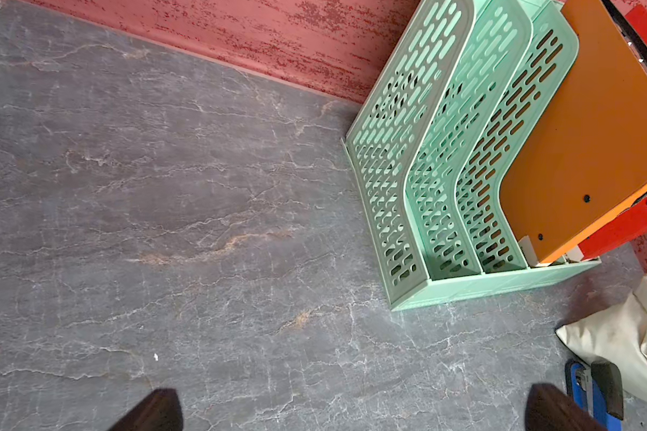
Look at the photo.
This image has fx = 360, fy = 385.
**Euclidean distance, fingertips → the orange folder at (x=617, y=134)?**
About 382 mm

